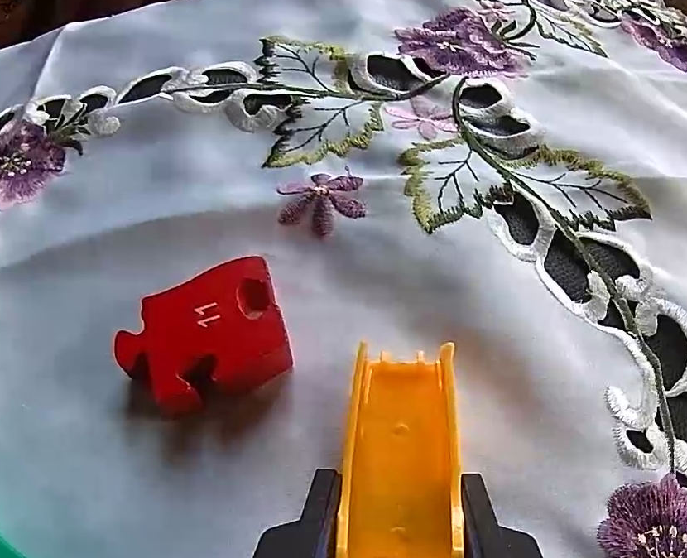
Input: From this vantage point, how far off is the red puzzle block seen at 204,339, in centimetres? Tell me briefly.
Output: 12.6 centimeters, roughly.
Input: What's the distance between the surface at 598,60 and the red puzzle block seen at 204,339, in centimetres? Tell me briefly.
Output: Roughly 23.5 centimeters in a straight line.
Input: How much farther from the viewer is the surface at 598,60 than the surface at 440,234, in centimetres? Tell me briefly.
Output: Around 6.9 centimeters deeper.
